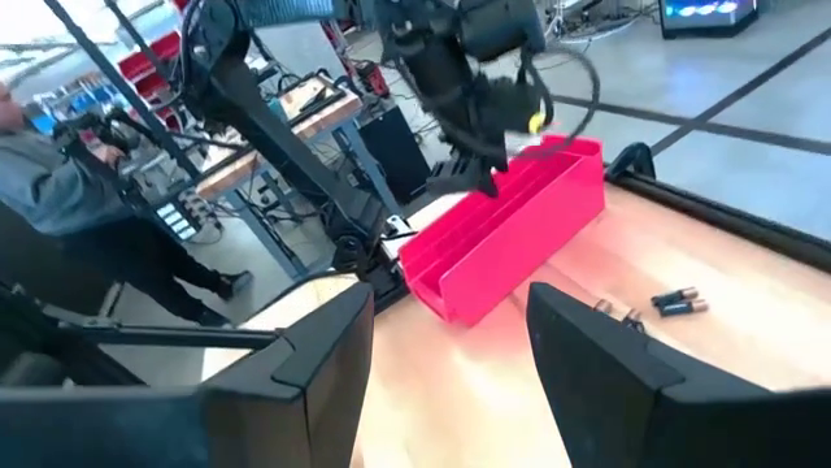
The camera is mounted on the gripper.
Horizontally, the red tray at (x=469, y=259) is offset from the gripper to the right.
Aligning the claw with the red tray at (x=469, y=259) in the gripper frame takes 0.052m to the right and 0.146m down.
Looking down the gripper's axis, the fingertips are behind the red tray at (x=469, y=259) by 0.353m.
